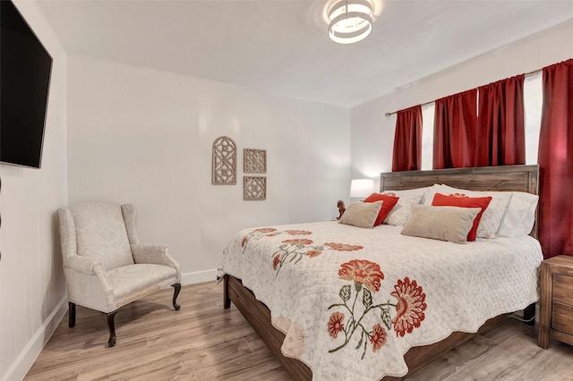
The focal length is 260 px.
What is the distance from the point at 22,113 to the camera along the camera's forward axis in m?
1.51

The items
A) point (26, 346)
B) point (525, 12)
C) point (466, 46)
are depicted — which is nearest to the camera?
point (26, 346)

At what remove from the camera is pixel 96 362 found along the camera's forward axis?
5.78 feet

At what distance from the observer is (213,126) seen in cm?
340

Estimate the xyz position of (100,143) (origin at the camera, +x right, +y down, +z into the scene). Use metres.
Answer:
(-2.00, -0.51, 2.80)

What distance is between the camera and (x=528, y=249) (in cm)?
204

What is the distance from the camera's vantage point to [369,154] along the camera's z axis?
4156 mm

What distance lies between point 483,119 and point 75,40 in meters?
4.10

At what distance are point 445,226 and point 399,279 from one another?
0.94 meters

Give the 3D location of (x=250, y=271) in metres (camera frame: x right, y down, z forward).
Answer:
(-0.28, 0.63, 2.03)

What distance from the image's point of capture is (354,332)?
115 cm

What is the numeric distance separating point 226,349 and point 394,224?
2.02 m

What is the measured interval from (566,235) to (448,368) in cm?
157

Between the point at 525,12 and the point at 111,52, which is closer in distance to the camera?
the point at 525,12

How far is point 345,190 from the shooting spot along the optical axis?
177 inches

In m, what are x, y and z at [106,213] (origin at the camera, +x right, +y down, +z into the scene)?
(-1.81, 0.23, 2.61)

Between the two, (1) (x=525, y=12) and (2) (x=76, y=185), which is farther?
(2) (x=76, y=185)

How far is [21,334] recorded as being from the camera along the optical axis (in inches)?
63.4

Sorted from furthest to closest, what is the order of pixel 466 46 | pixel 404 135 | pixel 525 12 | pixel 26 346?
pixel 404 135 > pixel 466 46 > pixel 525 12 > pixel 26 346

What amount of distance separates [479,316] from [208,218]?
2853 millimetres

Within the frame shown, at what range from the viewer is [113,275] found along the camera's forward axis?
2244mm

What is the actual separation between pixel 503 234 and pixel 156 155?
3.59m

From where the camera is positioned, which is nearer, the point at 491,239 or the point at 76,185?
the point at 491,239
